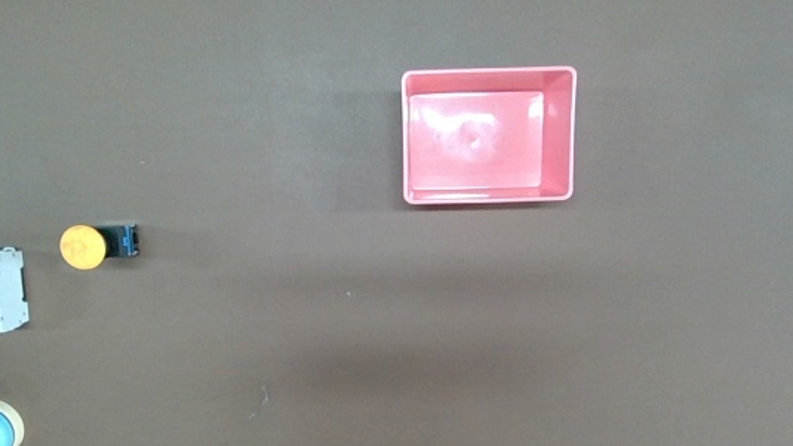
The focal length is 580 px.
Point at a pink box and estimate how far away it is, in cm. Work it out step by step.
Location: (488, 131)
Edge pixels: (404, 137), (573, 134)
Size in the image = sqrt((573 - 404)^2 + (137 - 134)^2) = 169 px
Real size ≈ 15.3 cm
Distance from the camera = focal length * real size / size in the image = 580 * 15.3 / 169 = 52.5 cm
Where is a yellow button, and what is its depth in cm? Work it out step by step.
Location: (83, 248)
Edge pixels: (60, 247), (105, 247)
Size in the image = 105 - 60 = 45 px
Real size ≈ 4.0 cm
Distance from the camera = focal length * real size / size in the image = 580 * 4.0 / 45 = 51.6 cm
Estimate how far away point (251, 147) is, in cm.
55.4
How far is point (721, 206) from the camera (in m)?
0.558
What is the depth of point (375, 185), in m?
0.560
